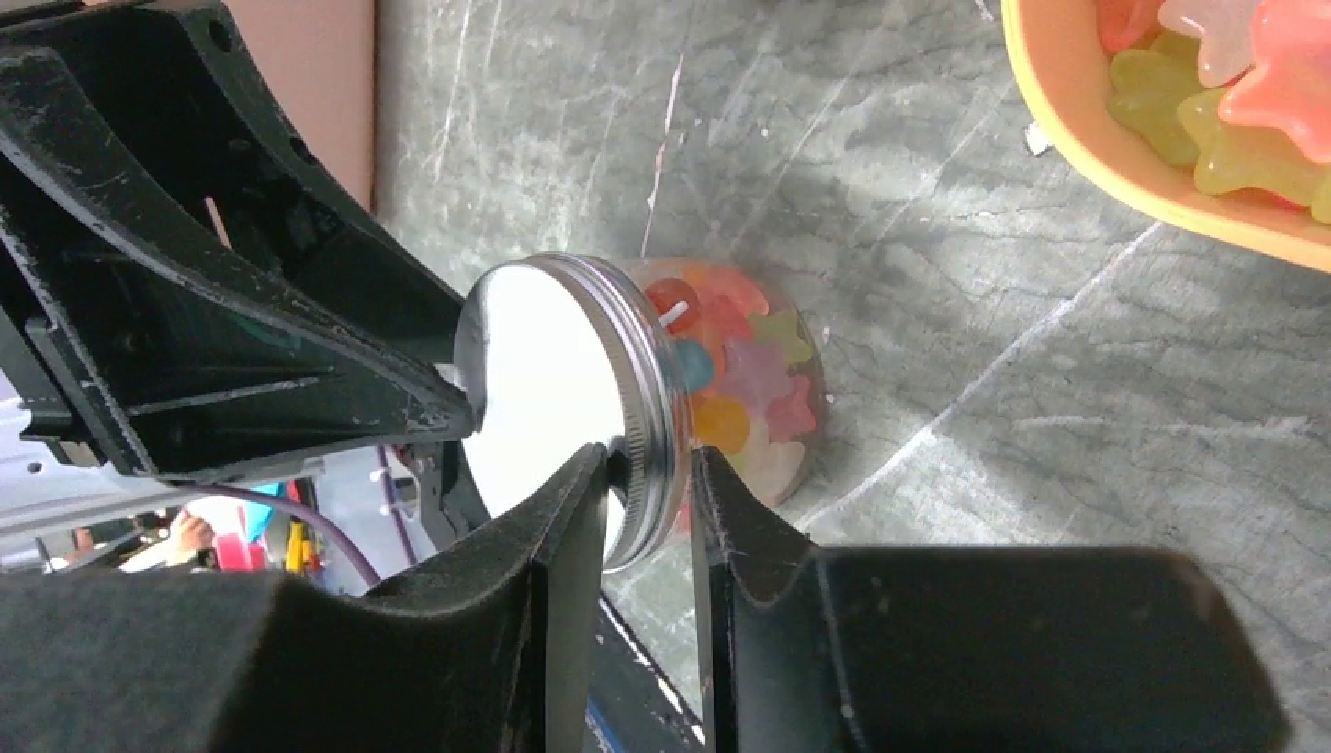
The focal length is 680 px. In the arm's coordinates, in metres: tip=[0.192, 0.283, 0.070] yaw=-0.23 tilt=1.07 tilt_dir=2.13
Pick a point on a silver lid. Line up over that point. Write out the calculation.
Silver lid: pixel (565, 361)
Going straight down, the gripper lands at: (651, 458)
Offset right in the image: about -0.023 m
Offset up in the image: about 0.019 m
Image right, in the arm's axes = (cos(yaw), sin(yaw)) = (cos(-0.23), sin(-0.23)) = (0.974, -0.228)
Image up, in the arm's axes = (-sin(yaw), cos(yaw)) = (0.228, 0.974)
Move = offset right * image right + offset up * image up = -0.023 * (0.974, -0.228) + 0.019 * (0.228, 0.974) = (-0.018, 0.024) m
New position = tip + move = (0.192, 0.283) + (-0.018, 0.024) = (0.174, 0.307) m
Length of the move = sqrt((-0.018)^2 + 0.024^2) = 0.030 m
Lined up before the move (within 0.02 m)? 0.030 >= 0.02, so no
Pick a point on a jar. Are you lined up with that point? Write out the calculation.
Jar: pixel (649, 360)
Going straight down, the gripper lands at: (651, 458)
Offset right in the image: about -0.004 m
Offset up in the image: about 0.021 m
Image right, in the arm's axes = (cos(yaw), sin(yaw)) = (cos(-0.23), sin(-0.23)) = (0.974, -0.228)
Image up, in the arm's axes = (-sin(yaw), cos(yaw)) = (0.228, 0.974)
Move = offset right * image right + offset up * image up = -0.004 * (0.974, -0.228) + 0.021 * (0.228, 0.974) = (0.001, 0.021) m
New position = tip + move = (0.192, 0.283) + (0.001, 0.021) = (0.193, 0.304) m
Length of the move = sqrt(0.001^2 + 0.021^2) = 0.021 m
Lined up (within 0.02 m)? 0.021 >= 0.02, so no
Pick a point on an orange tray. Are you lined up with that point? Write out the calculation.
Orange tray: pixel (1060, 61)
Going straight down, the gripper lands at: (651, 458)
Offset right in the image: about 0.067 m
Offset up in the image: about 0.072 m
Image right, in the arm's axes = (cos(yaw), sin(yaw)) = (cos(-0.23), sin(-0.23)) = (0.974, -0.228)
Image up, in the arm's axes = (-sin(yaw), cos(yaw)) = (0.228, 0.974)
Move = offset right * image right + offset up * image up = 0.067 * (0.974, -0.228) + 0.072 * (0.228, 0.974) = (0.082, 0.055) m
New position = tip + move = (0.192, 0.283) + (0.082, 0.055) = (0.274, 0.338) m
Length of the move = sqrt(0.082^2 + 0.055^2) = 0.099 m
Lined up (within 0.02 m)? 0.099 >= 0.02, so no
